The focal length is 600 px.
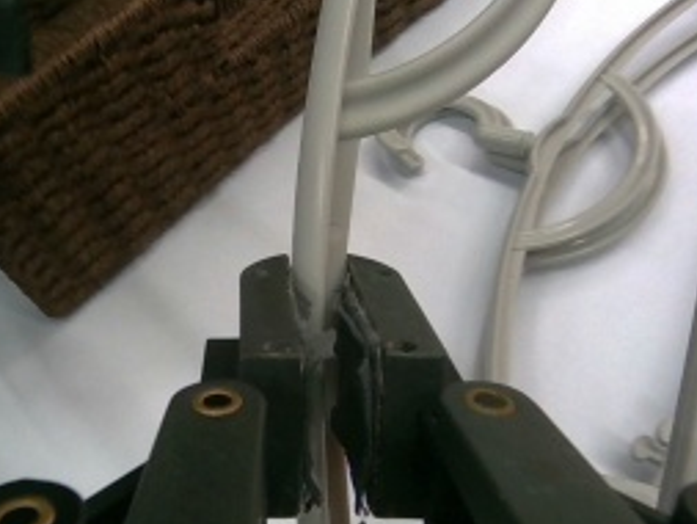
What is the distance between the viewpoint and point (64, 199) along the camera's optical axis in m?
0.27

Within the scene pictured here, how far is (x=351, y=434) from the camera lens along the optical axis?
0.08 metres

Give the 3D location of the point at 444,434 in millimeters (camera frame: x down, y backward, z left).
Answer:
(19, -69, -11)

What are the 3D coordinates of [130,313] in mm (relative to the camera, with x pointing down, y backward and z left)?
(27, -304, 115)

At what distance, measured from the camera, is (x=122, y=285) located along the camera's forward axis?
0.31 m

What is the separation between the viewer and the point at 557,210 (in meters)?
0.31

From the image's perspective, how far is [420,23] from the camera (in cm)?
40.2

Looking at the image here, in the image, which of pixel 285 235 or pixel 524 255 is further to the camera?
pixel 285 235

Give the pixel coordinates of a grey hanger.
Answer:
(329, 150)

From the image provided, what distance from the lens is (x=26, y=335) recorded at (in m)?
0.30

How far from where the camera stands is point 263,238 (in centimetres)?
32.0

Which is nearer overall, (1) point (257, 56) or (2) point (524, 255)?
(2) point (524, 255)

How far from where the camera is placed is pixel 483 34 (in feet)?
0.29

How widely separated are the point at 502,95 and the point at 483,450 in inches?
12.67

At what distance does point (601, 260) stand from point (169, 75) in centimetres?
21.6

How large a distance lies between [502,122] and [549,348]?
0.415ft

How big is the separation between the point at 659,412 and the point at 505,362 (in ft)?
0.19

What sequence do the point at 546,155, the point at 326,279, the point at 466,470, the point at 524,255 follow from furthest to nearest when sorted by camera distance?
the point at 546,155
the point at 524,255
the point at 326,279
the point at 466,470
